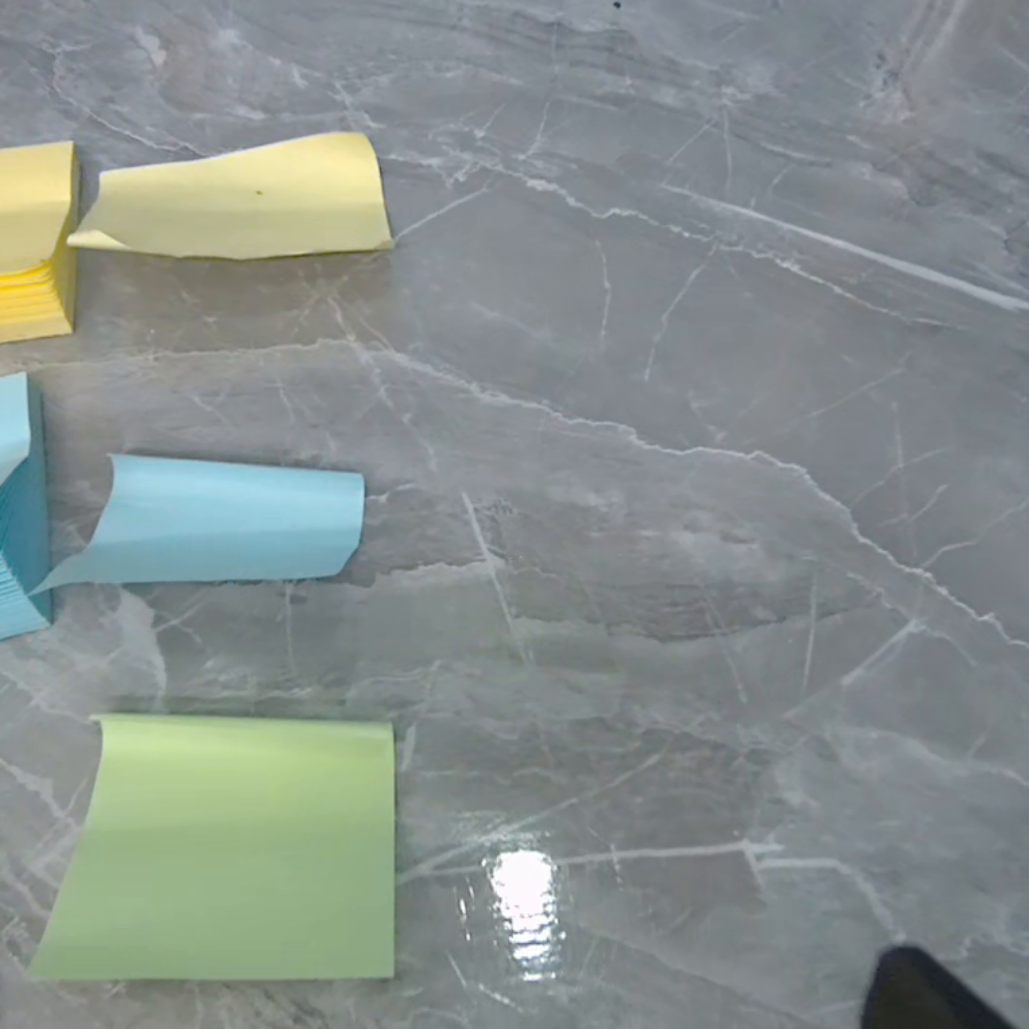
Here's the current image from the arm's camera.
the blue page at 198,523 - width:
1.3 inches
the curled yellow page at 287,198 or the blue page at 198,523 larger:
The curled yellow page
nearer to lens (the curled yellow page at 287,198 / the blue page at 198,523):
The blue page
